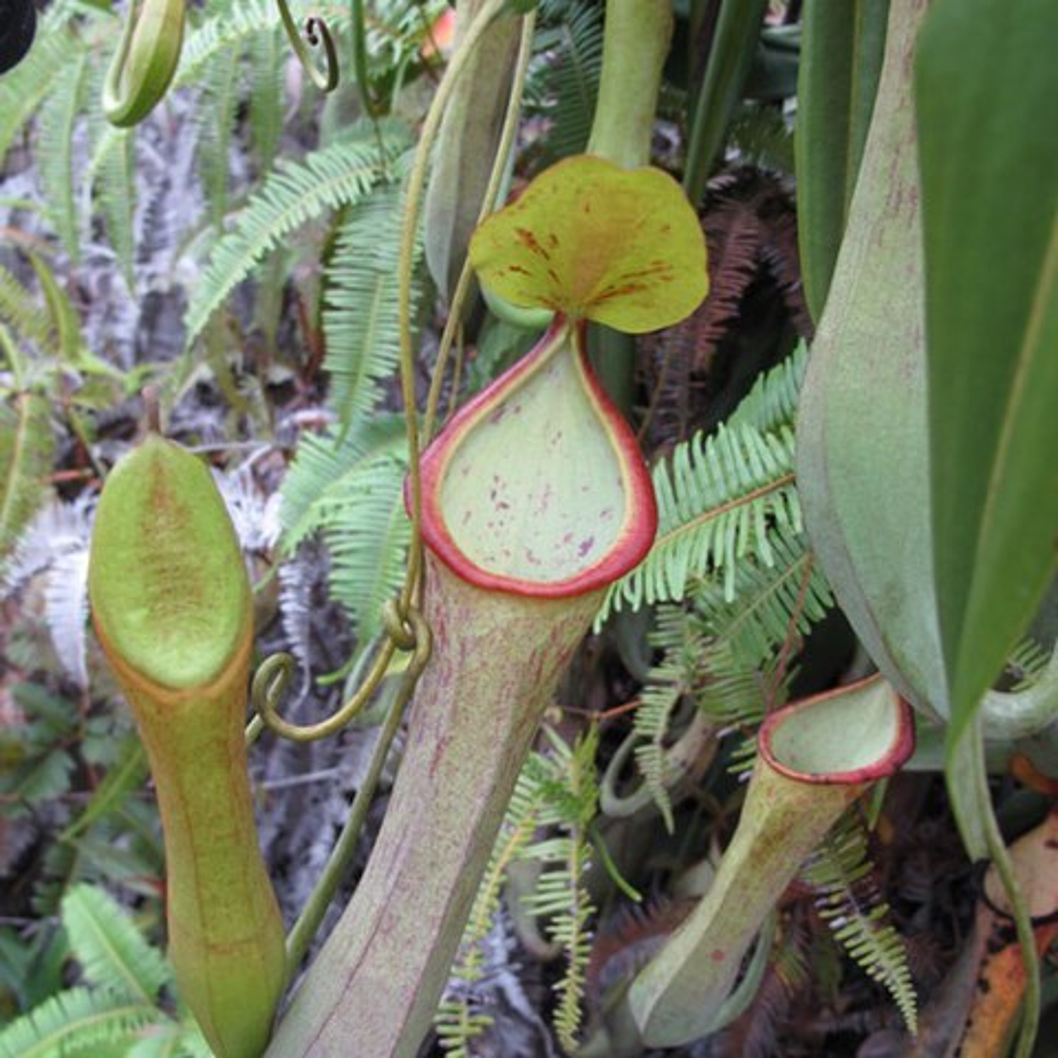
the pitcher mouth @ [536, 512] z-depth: 42.4 cm
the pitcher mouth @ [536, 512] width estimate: 5.4 cm
